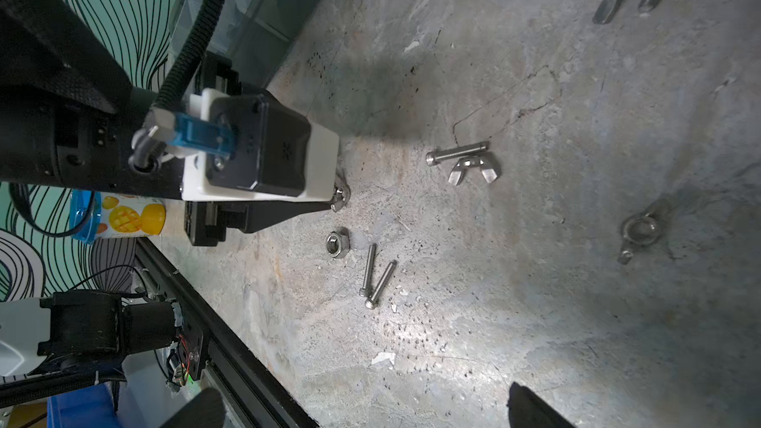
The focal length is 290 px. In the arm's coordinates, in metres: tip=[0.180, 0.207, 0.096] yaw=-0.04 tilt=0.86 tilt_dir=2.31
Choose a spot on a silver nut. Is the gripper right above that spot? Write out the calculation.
Silver nut: at (338, 243)
Going straight down, the gripper lands at: (463, 348)
Error right in the image ≈ -0.098 m
Error up in the image ≈ 0.063 m
Image right, in the arm's axes = (cos(yaw), sin(yaw)) = (cos(-0.04), sin(-0.04)) = (0.999, -0.040)
Image up, in the arm's axes = (-sin(yaw), cos(yaw)) = (0.040, 0.999)
Move = error right * image right + error up * image up = -0.098 * (0.999, -0.040) + 0.063 * (0.040, 0.999) = (-0.095, 0.067) m
New position = tip + move = (0.180, 0.207) + (-0.095, 0.067) = (0.085, 0.274) m
Distance to move = sqrt((-0.095)^2 + 0.067^2) = 0.116 m
Lined up (within 0.02 m)? 0.116 >= 0.02, so no
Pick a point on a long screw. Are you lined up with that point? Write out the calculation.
Long screw: at (372, 300)
Going straight down, the gripper lands at: (463, 348)
Error right in the image ≈ -0.062 m
Error up in the image ≈ 0.023 m
Image right, in the arm's axes = (cos(yaw), sin(yaw)) = (cos(-0.04), sin(-0.04)) = (0.999, -0.040)
Image up, in the arm's axes = (-sin(yaw), cos(yaw)) = (0.040, 0.999)
Move = error right * image right + error up * image up = -0.062 * (0.999, -0.040) + 0.023 * (0.040, 0.999) = (-0.061, 0.025) m
New position = tip + move = (0.180, 0.207) + (-0.061, 0.025) = (0.119, 0.232) m
Distance to move = sqrt((-0.061)^2 + 0.025^2) = 0.066 m
Lined up (within 0.02 m)? 0.066 >= 0.02, so no
